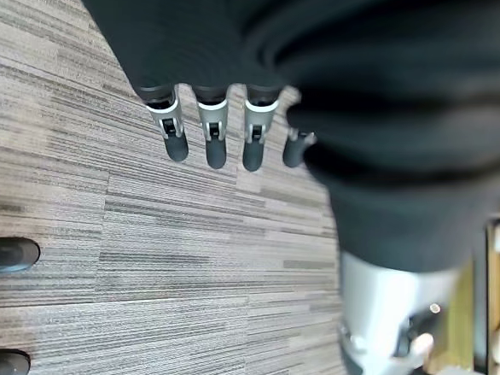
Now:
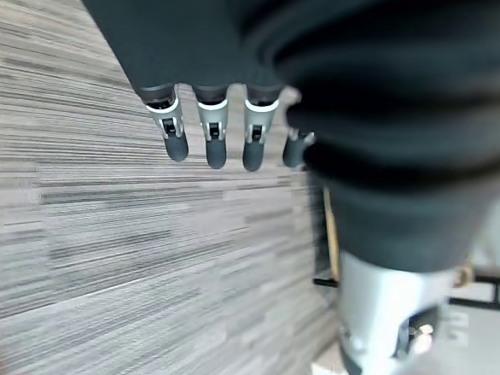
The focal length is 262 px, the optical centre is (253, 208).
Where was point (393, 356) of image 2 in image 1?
on the gripper
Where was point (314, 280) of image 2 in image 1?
hidden
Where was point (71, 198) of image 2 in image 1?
[131, 209]
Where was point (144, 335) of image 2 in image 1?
[163, 358]
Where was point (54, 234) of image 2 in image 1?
[108, 238]
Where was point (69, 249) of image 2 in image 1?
[117, 255]
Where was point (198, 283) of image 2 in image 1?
[225, 316]
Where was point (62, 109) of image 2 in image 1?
[143, 135]
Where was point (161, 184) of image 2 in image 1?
[209, 211]
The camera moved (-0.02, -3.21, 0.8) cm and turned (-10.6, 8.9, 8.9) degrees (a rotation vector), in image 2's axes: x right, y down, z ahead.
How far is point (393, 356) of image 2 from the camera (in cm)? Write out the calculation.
In image 1: it moves with the camera, so can't triangulate
Depth by eye ≈ 11.0 cm
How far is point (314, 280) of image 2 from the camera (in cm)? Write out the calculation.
In image 1: hidden, so can't triangulate
Depth by eye ≈ 118.6 cm
